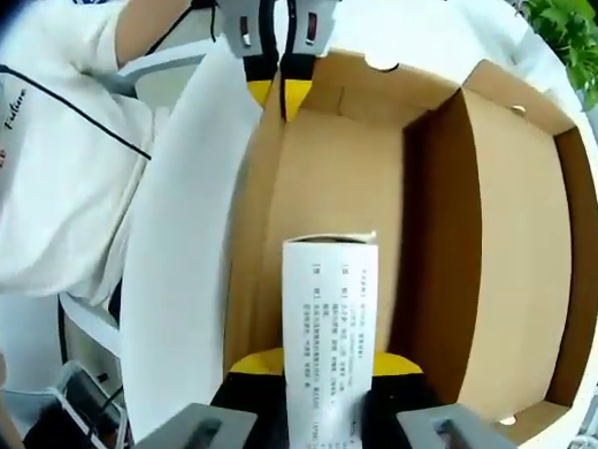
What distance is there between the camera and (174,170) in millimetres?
232

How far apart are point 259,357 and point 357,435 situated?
0.173 ft

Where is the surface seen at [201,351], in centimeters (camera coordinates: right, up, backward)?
(-9.7, -12.1, -19.9)

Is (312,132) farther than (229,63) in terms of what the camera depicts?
No

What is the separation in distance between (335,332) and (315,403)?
2.9 cm

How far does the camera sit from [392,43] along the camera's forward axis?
283 mm

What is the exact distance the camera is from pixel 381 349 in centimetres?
20.0

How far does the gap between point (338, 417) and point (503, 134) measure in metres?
0.232

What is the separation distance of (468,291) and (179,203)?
0.263 metres

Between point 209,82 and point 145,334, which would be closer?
point 145,334

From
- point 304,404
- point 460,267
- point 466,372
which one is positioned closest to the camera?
point 304,404

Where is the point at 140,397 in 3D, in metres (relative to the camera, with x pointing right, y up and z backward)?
(-0.190, -0.194, -0.181)

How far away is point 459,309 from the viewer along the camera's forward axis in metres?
0.136

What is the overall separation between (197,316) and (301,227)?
13.2 cm

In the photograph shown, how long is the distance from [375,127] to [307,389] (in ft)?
0.809

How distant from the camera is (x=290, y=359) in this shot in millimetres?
71

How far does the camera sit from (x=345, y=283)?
74 millimetres

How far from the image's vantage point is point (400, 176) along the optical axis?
9.07 inches

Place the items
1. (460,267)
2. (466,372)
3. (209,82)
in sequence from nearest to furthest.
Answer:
(466,372) < (460,267) < (209,82)

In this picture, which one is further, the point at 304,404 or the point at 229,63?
the point at 229,63

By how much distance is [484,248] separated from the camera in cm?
12.6

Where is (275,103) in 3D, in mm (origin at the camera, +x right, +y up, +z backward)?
(-19, 91, -165)

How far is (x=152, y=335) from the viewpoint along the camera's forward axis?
0.199 m
